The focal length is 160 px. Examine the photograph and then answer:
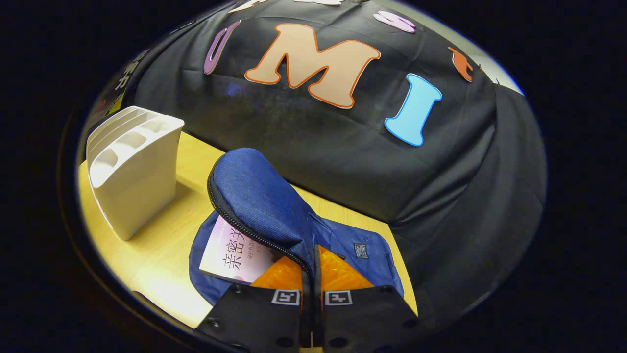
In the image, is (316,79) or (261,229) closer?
(261,229)

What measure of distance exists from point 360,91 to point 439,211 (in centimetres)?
68.2

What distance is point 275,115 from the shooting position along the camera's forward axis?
0.464 metres

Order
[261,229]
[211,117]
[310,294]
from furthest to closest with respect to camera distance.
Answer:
[211,117] > [261,229] > [310,294]

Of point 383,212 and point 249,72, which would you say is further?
point 383,212

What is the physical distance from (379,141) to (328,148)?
0.174 meters

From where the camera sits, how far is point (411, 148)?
46.7 cm

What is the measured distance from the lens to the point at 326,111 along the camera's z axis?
444mm

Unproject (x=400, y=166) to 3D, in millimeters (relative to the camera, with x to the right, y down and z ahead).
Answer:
(316, -60, 503)

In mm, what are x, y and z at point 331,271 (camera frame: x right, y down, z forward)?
(12, 72, 93)

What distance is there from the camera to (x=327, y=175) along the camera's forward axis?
55.1cm

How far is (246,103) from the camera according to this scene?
0.445m

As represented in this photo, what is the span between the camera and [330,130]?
1.552ft

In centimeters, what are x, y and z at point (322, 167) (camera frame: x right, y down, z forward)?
(3.0, -5.4, 53.8)

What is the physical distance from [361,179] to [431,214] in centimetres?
42.7

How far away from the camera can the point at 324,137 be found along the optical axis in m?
0.487

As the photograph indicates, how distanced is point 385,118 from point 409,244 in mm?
709

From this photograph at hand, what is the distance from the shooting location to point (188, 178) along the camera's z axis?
0.319 metres

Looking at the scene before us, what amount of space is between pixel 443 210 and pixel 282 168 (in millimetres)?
772

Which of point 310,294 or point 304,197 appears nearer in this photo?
point 310,294

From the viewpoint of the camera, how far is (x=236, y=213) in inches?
3.67

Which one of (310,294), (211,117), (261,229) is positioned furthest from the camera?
(211,117)

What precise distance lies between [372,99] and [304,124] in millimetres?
240
